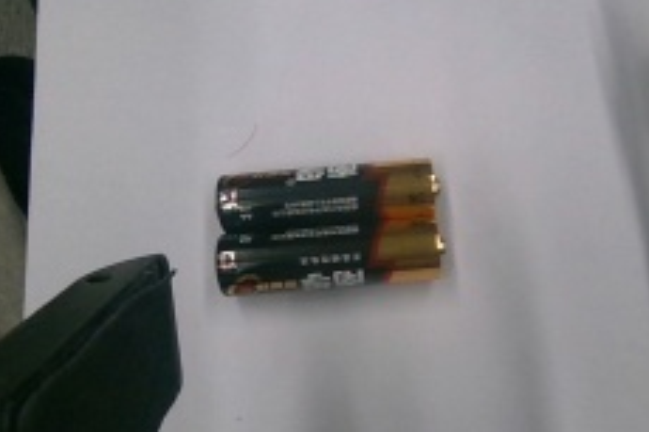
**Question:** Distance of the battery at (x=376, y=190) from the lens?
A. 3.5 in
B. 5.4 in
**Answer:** B.

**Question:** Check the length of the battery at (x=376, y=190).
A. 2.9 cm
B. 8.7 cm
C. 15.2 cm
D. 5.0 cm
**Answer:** D.

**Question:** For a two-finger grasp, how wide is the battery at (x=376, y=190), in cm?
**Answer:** 1.3 cm.

